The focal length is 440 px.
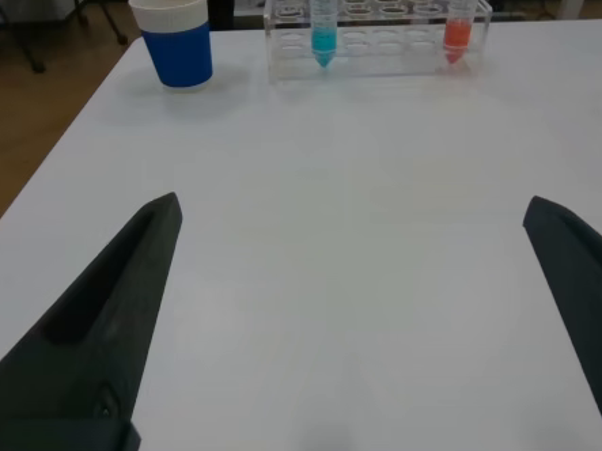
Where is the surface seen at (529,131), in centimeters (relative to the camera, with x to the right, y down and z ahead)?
(21.6, -8.9, 40.4)

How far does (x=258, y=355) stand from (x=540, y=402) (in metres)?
0.152

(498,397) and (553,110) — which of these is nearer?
(498,397)

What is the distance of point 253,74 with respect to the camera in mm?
512

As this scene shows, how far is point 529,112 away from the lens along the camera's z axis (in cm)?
42.9

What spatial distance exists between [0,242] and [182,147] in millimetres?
161

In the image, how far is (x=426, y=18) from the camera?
0.505m

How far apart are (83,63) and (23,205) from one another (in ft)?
7.806

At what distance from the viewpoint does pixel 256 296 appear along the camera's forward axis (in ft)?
0.923

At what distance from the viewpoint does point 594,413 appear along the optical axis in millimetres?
217

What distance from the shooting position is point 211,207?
0.346 meters

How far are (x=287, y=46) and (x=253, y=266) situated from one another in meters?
0.334

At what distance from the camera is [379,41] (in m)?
0.506

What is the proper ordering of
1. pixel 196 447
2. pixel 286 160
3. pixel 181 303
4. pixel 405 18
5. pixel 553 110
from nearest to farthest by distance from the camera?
pixel 196 447 → pixel 181 303 → pixel 286 160 → pixel 553 110 → pixel 405 18

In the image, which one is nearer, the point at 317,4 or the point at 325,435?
the point at 325,435

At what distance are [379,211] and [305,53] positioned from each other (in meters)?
0.244

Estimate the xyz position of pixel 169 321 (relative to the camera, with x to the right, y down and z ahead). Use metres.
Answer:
(-0.080, 0.059, 0.271)

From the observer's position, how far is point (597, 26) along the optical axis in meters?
0.581

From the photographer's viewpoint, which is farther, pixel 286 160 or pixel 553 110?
pixel 553 110

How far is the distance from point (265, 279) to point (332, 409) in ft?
0.317

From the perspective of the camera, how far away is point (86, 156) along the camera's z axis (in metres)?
0.404

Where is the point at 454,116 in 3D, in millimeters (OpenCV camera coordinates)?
(152, -108, 429)

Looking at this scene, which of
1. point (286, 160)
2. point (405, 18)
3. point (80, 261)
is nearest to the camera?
point (80, 261)
